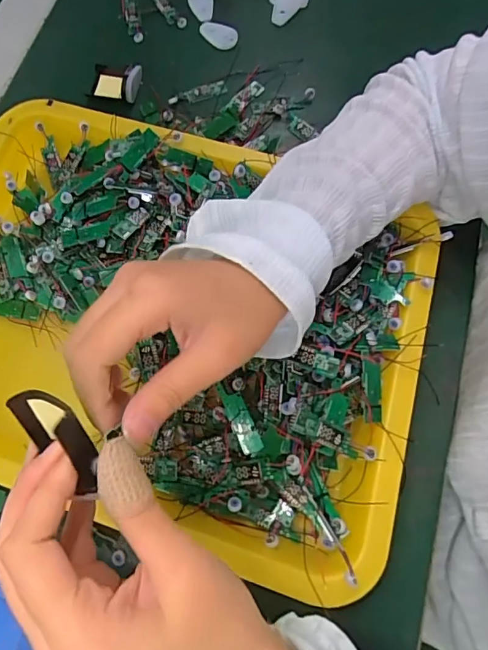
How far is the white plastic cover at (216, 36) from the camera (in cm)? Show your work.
Edge pixels: (198, 29), (237, 40)
Actual span ≈ 3.6 cm
Span in pixels = √((237 − 198)² + (40 − 29)²) = 41 px
Focal length ≈ 470 px
Distance from the camera = focal length × actual span / span in pixels = 470 × 3.6 / 41 = 41.3 cm
